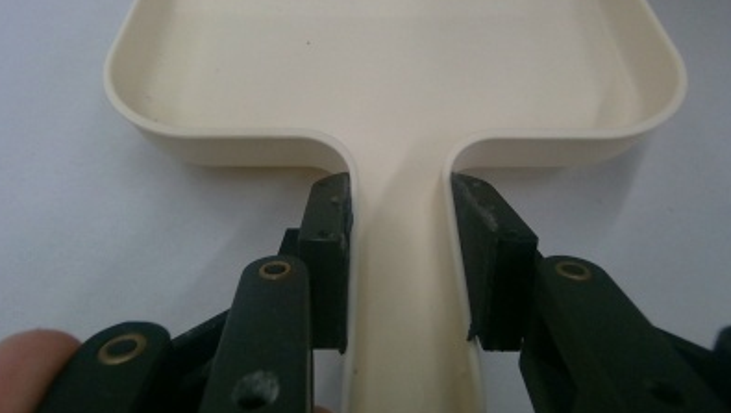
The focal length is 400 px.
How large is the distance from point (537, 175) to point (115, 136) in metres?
0.147

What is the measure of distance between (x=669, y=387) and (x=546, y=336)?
1.8 centimetres

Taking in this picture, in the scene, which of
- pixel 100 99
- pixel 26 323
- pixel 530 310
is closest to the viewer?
pixel 530 310

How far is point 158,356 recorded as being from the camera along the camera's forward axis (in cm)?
5.4

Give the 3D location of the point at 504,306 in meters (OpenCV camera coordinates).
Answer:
(0.025, 0.018, 0.072)

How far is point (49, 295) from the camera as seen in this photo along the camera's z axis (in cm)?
12.0

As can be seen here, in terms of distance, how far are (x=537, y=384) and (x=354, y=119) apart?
0.085 m

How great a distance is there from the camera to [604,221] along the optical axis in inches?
5.24

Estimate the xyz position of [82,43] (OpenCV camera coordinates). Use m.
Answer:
(-0.112, -0.064, 0.154)

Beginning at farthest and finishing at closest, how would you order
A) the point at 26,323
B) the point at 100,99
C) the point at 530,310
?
the point at 100,99 → the point at 26,323 → the point at 530,310

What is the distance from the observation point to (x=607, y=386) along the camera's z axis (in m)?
0.049

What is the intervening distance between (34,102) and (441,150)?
0.148 metres

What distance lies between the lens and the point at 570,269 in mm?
70

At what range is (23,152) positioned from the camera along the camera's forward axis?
13.6cm

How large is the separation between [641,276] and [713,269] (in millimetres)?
23

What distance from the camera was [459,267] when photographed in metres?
0.085

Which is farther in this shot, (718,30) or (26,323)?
(718,30)

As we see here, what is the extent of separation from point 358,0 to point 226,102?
0.227 feet

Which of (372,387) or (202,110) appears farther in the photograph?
(202,110)

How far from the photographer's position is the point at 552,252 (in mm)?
129

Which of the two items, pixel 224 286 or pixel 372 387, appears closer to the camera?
pixel 372 387

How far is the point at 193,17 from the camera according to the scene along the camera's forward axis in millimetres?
151

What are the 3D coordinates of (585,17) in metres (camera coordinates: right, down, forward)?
(0.084, -0.072, 0.154)
